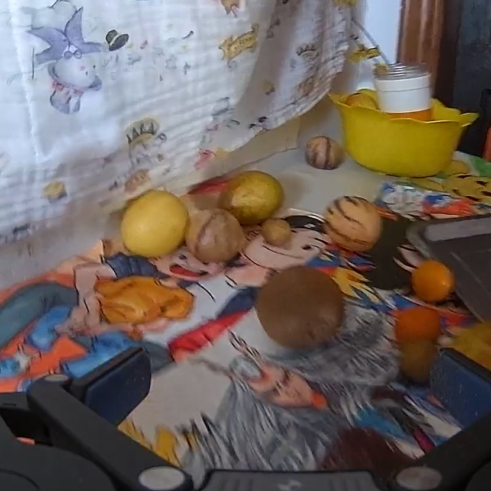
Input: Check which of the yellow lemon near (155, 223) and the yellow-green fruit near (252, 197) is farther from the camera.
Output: the yellow-green fruit
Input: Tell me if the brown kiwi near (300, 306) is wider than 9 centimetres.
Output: no
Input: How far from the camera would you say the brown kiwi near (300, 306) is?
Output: 26.5 centimetres
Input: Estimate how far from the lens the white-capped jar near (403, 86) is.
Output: 55.5 centimetres
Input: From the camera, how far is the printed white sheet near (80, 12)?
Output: 22.1 centimetres
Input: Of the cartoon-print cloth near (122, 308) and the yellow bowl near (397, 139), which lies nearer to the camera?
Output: the cartoon-print cloth
